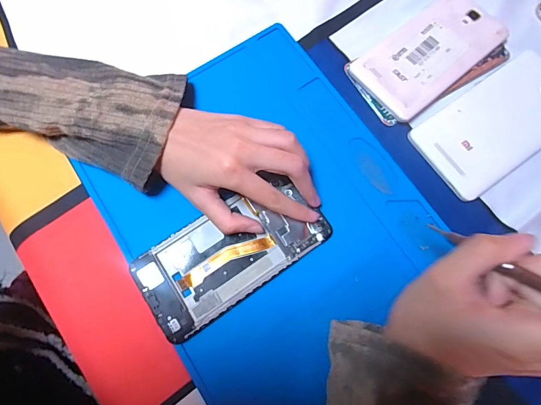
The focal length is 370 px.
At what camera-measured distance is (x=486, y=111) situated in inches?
12.85

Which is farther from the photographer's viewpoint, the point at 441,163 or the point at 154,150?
the point at 441,163

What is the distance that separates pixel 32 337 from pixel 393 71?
444mm

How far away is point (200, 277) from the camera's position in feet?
0.94

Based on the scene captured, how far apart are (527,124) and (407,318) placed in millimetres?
219

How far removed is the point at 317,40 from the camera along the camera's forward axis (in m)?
0.34

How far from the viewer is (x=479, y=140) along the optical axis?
32.2 centimetres

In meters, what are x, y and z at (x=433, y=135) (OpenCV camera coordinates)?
(0.139, -0.058, 0.320)

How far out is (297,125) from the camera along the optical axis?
32.6 centimetres

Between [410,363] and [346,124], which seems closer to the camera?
[410,363]

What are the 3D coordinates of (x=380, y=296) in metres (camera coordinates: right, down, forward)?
(0.084, 0.071, 0.295)

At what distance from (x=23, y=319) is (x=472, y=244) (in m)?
0.45

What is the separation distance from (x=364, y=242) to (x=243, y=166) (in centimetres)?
12.2

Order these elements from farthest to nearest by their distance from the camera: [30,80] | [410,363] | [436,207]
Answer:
1. [436,207]
2. [30,80]
3. [410,363]

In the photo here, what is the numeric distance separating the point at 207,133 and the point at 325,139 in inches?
4.30

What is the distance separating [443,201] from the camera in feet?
1.03

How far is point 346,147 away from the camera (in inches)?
12.53

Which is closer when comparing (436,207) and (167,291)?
(167,291)

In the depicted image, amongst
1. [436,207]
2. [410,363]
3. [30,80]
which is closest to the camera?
[410,363]

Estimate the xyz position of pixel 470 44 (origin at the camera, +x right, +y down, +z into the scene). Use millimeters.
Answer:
(180, -144, 333)

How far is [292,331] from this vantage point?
29.0cm

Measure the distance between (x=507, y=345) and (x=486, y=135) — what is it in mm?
197

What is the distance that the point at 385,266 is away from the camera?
300 millimetres
